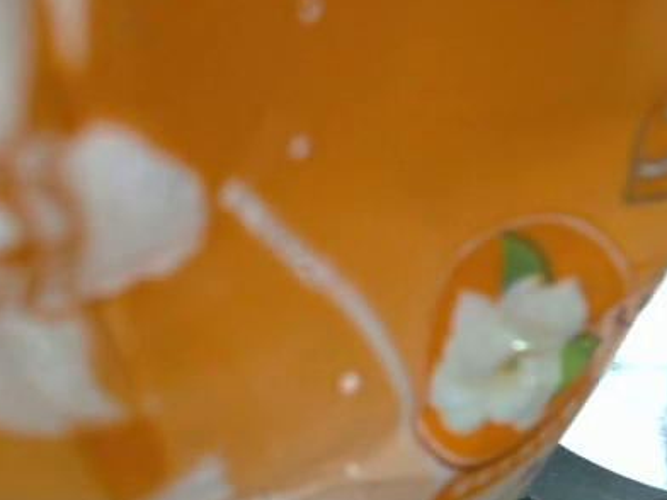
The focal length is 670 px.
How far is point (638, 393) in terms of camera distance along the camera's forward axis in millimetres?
387

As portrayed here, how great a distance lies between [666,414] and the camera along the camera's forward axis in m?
0.386

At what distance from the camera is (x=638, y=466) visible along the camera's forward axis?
0.369 m

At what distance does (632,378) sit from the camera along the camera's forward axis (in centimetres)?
39.1
